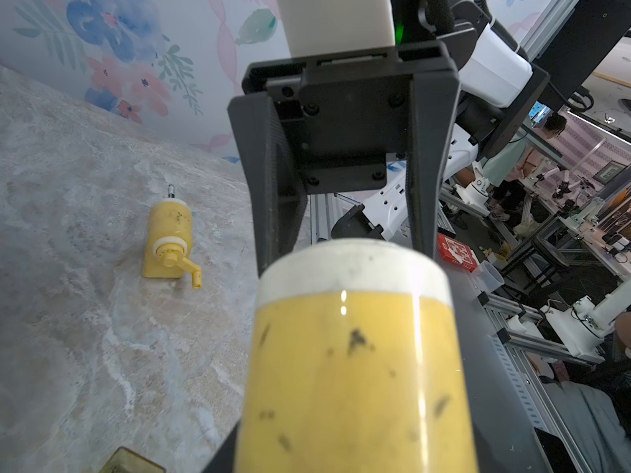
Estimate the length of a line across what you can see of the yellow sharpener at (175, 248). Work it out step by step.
True size ≈ 9.5 cm
Edge pixels: (172, 277), (180, 200)
Size in the image = √((180 - 172)² + (277 - 200)²) = 77 px
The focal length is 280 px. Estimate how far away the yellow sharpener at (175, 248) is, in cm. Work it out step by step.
Depth = focal length × true size / size in the image = 280 × 9.5 / 77 = 34.5 cm
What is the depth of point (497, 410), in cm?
51.7
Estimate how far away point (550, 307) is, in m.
0.879
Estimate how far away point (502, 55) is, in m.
0.298
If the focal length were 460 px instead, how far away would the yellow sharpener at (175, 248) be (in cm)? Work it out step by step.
Depth = focal length × true size / size in the image = 460 × 9.5 / 77 = 56.8 cm
